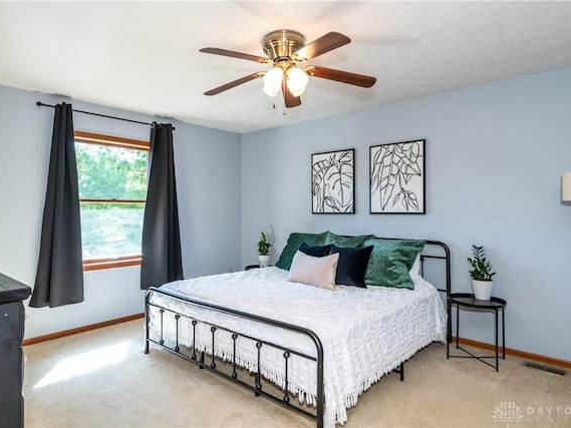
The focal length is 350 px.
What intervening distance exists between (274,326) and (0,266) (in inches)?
113

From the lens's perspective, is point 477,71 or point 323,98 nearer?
point 477,71

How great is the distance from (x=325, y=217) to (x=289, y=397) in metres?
2.52

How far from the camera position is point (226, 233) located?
17.7ft

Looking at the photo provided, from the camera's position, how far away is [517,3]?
80.7 inches

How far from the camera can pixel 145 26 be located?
2284 mm

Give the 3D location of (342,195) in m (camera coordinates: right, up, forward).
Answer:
(0.70, 0.22, 4.35)

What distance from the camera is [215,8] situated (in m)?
2.08

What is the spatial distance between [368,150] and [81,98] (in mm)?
3209

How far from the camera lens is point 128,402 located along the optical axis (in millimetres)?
2412

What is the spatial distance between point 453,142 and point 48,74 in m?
3.81

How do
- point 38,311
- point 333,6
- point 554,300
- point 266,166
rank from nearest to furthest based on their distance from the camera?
point 333,6
point 554,300
point 38,311
point 266,166

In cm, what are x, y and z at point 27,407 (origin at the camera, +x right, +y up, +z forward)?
(-171, -129, 234)

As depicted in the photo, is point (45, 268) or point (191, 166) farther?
point (191, 166)

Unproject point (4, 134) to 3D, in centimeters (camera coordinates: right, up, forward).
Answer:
(-269, 76, 337)

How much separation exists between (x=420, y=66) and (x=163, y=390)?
3.22 meters

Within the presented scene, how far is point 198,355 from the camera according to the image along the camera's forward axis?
3.14 metres

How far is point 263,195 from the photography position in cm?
529

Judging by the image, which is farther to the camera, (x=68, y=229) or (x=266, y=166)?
(x=266, y=166)

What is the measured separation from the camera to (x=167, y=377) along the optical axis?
275 cm

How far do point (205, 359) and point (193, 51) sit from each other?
99.4 inches

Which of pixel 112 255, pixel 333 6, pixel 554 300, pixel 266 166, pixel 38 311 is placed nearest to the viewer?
pixel 333 6

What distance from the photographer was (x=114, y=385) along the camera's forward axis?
8.67 feet
